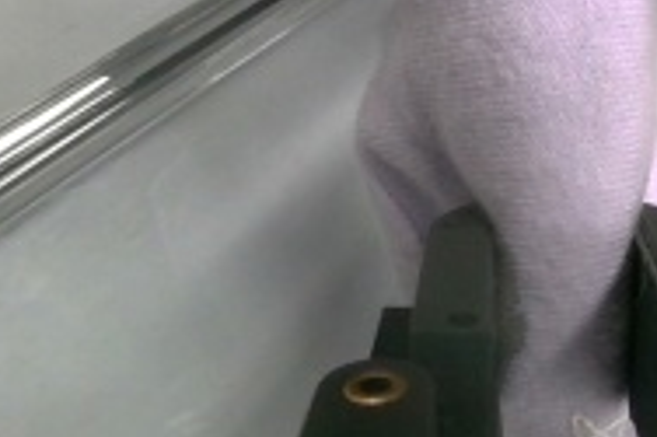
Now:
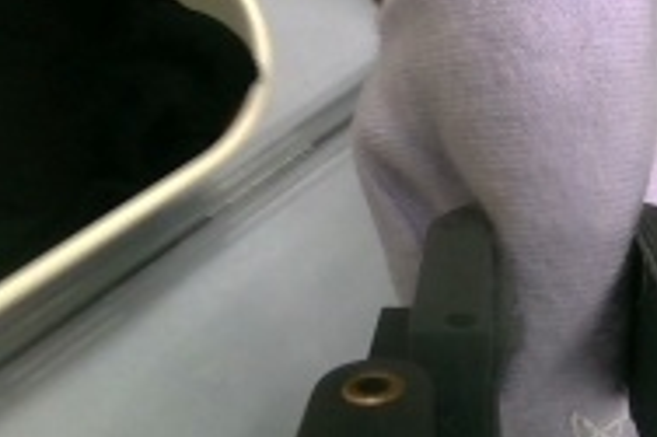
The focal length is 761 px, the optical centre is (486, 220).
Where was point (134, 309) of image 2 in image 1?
out of view
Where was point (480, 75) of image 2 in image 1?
moved
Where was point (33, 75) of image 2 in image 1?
out of view
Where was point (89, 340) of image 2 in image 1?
out of view
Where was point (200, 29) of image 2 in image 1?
out of view
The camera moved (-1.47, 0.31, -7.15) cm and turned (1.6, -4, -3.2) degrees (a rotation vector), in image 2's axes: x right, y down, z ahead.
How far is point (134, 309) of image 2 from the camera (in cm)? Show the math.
Match in image 1: out of view, so can't triangulate
Depth ≈ 19.2 cm
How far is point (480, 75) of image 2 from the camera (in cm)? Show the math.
Match in image 1: it moved, so can't triangulate
Depth ≈ 8.6 cm
